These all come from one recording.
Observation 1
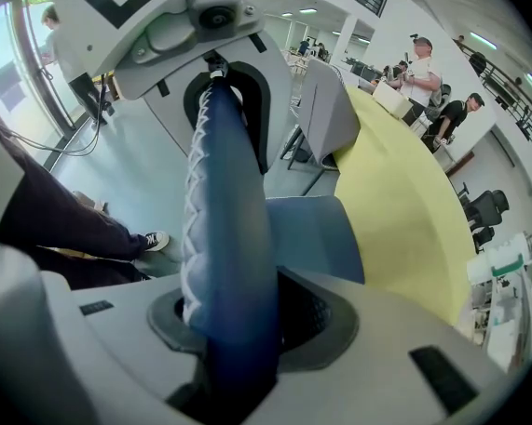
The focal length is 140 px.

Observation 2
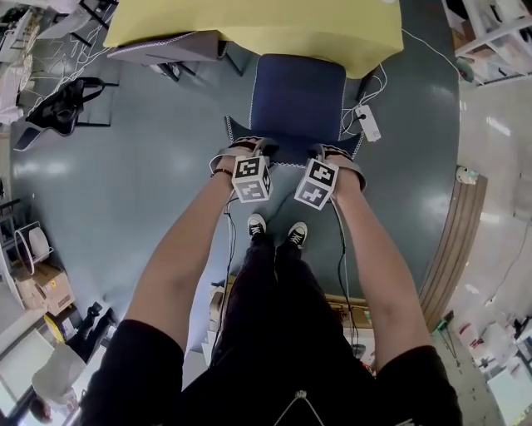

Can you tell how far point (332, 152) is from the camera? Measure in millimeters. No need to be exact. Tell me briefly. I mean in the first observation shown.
Looks like 661 millimetres.
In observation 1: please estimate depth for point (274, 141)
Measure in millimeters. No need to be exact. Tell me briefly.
Roughly 110 millimetres from the viewpoint.
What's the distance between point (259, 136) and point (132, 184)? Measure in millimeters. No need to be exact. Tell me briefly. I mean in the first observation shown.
About 1316 millimetres, straight-line.
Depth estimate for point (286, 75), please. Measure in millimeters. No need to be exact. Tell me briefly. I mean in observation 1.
I'd estimate 78 millimetres.
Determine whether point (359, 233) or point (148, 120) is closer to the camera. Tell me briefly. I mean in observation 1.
Should be point (359, 233).
